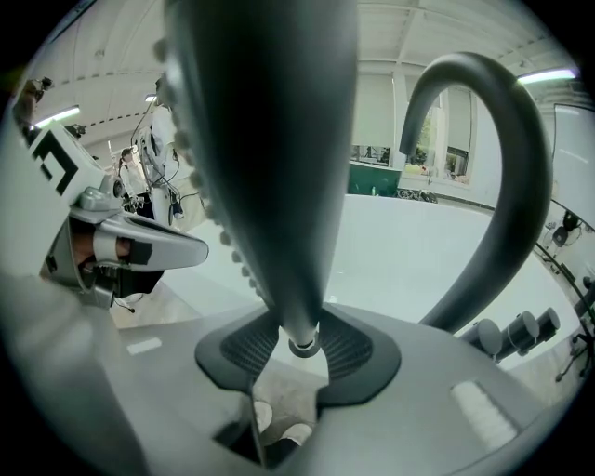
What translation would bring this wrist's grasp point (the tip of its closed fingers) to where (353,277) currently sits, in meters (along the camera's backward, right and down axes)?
(-0.671, 0.325, 0.185)

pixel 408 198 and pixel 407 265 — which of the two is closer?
pixel 407 265

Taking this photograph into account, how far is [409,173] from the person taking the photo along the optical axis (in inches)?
92.06

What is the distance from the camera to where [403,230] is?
0.623 meters

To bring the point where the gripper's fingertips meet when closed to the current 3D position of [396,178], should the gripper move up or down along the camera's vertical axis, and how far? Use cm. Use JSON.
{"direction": "up", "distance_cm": 102.4}

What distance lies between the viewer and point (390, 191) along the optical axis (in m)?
2.128

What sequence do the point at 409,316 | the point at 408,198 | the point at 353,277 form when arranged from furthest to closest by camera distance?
the point at 408,198 → the point at 353,277 → the point at 409,316

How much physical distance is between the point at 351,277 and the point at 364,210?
388mm

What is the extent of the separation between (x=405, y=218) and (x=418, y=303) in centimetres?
45.3

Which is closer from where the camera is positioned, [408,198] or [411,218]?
[411,218]

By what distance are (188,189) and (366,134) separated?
3.212m

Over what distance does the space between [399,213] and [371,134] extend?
281.8 centimetres

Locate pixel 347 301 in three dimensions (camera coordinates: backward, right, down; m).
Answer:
(-0.662, 0.244, 0.331)

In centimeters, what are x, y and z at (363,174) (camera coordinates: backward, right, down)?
(-213.1, 106.7, -104.9)

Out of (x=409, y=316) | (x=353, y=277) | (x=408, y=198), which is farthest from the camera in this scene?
(x=408, y=198)

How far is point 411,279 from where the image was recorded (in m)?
0.666

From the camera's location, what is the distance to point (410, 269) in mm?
656

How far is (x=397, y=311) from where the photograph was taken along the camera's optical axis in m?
0.561

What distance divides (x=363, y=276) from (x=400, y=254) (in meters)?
0.244

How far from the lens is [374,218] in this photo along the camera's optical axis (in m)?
0.668

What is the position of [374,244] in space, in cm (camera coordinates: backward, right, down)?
(-70.5, 40.2, 3.9)

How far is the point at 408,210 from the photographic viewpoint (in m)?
0.589

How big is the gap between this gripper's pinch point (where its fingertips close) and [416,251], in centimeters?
81.6

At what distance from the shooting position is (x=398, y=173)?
1.934 metres

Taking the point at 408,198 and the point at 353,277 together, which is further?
the point at 408,198

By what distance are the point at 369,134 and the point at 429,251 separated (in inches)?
114.77
